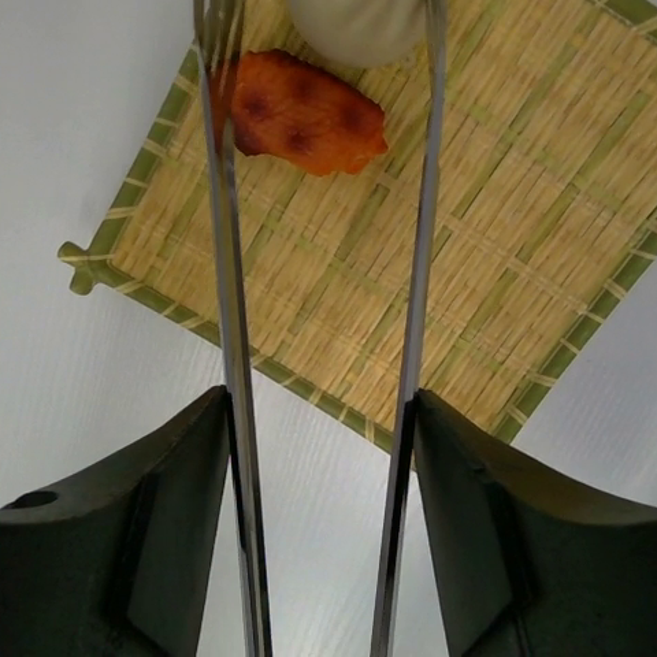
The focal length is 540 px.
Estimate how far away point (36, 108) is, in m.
0.238
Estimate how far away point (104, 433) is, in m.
0.281
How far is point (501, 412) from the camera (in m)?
0.247
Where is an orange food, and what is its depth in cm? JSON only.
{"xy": [294, 112], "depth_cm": 20.8}
